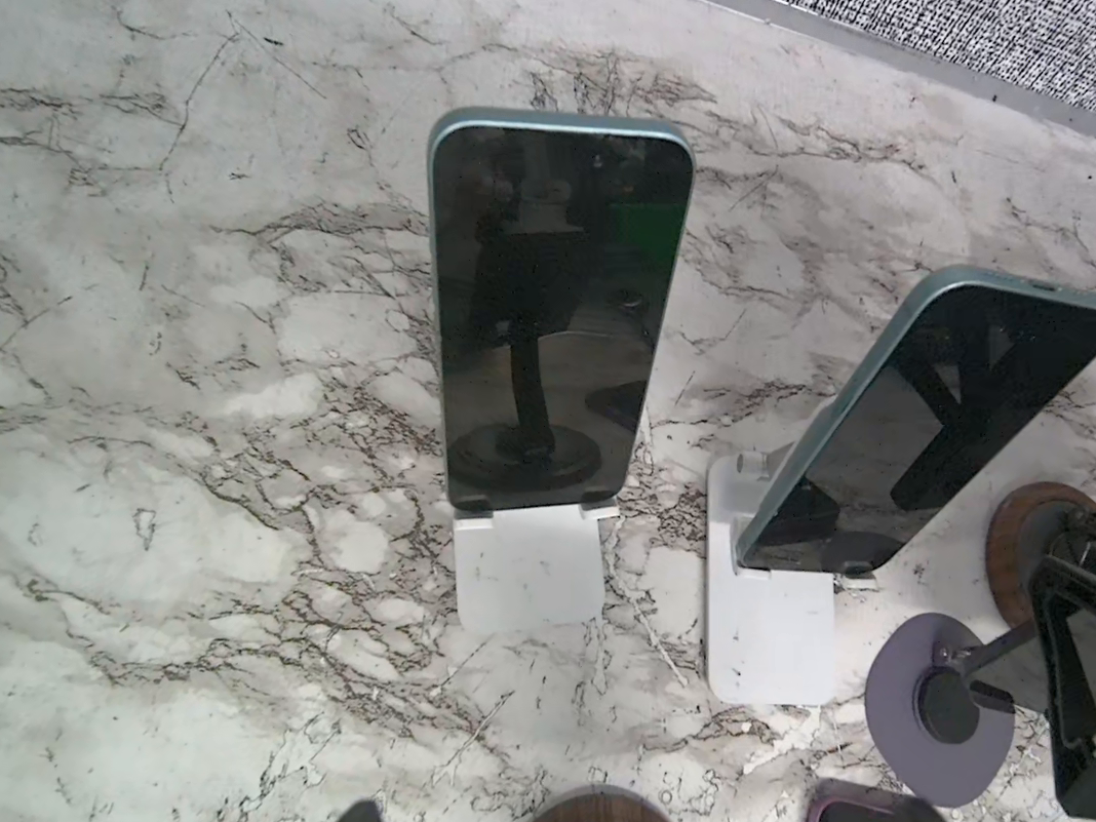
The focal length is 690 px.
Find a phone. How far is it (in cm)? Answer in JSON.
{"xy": [985, 341], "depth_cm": 20.2}
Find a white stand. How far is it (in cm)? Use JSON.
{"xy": [526, 554], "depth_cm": 30.7}
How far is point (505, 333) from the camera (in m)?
0.210
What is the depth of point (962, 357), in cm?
20.6
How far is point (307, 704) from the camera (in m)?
0.280
